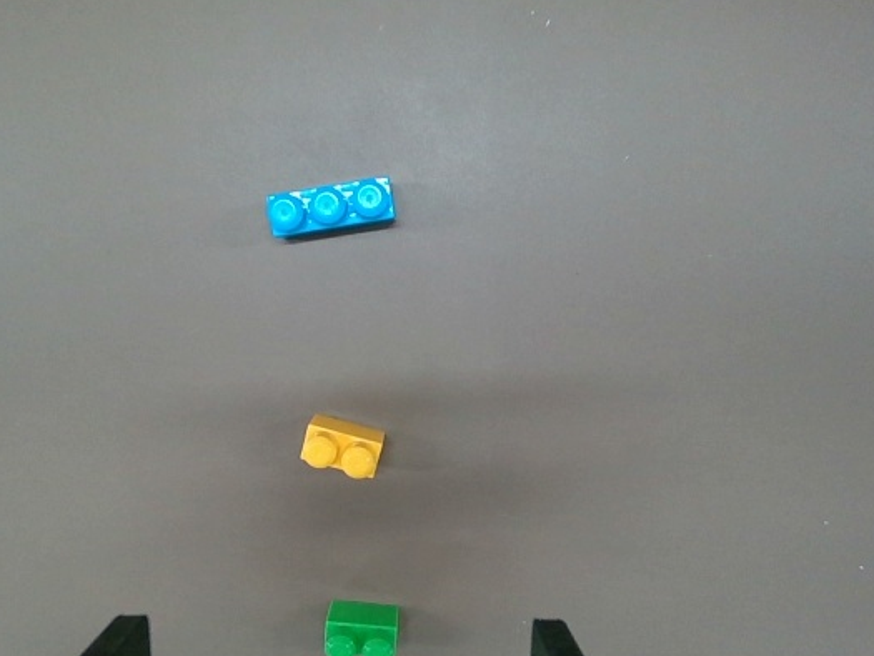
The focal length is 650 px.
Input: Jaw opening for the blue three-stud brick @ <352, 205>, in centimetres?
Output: ~3.4 centimetres
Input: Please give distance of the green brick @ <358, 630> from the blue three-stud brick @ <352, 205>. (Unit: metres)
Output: ~0.354 metres
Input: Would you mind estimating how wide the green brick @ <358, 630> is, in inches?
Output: ~1.7 inches
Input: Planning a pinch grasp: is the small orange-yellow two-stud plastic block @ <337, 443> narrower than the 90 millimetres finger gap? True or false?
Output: true
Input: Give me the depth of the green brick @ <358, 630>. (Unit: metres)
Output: ~0.558 metres
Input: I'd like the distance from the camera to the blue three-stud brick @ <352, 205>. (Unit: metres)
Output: ~0.475 metres
